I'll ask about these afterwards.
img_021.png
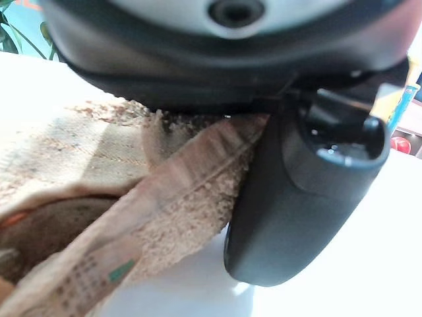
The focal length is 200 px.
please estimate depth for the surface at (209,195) 2.8 in
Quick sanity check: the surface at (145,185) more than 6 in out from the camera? No
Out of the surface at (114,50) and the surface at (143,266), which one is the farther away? The surface at (143,266)
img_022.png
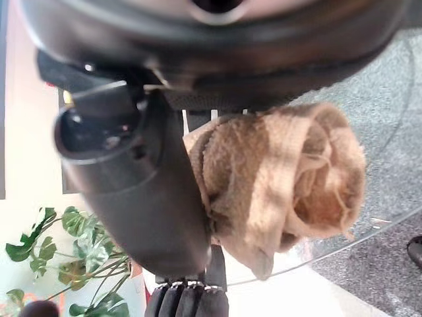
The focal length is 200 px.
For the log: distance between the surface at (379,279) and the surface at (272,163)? 25.1 in
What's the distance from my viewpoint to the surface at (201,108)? 2.7 in
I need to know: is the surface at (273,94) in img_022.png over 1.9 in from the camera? Yes
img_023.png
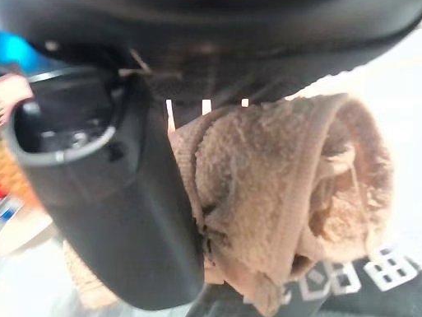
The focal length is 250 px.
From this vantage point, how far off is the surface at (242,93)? 2.6 in
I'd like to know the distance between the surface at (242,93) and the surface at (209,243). 1.9 in
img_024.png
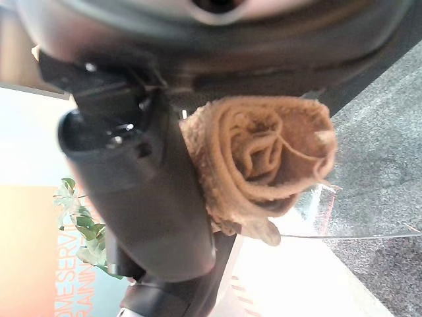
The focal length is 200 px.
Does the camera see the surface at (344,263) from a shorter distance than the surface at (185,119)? No
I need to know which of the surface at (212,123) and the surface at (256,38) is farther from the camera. The surface at (212,123)
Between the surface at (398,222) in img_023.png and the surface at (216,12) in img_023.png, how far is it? 5.2 in
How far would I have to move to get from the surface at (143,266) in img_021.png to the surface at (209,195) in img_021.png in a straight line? 1.4 in
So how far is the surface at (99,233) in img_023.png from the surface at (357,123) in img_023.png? 3.1 in
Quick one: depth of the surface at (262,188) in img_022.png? 2.7 in
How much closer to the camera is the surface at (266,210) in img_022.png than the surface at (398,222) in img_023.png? 2.1 in
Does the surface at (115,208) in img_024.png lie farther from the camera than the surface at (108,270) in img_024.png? No
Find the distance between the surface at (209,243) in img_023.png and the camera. 3.2 in
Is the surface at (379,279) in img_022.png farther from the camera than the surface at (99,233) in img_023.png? Yes
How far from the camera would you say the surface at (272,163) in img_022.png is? 2.6 in
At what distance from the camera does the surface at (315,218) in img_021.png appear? 2.4 in
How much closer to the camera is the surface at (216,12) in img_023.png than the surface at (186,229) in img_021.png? 1.1 in
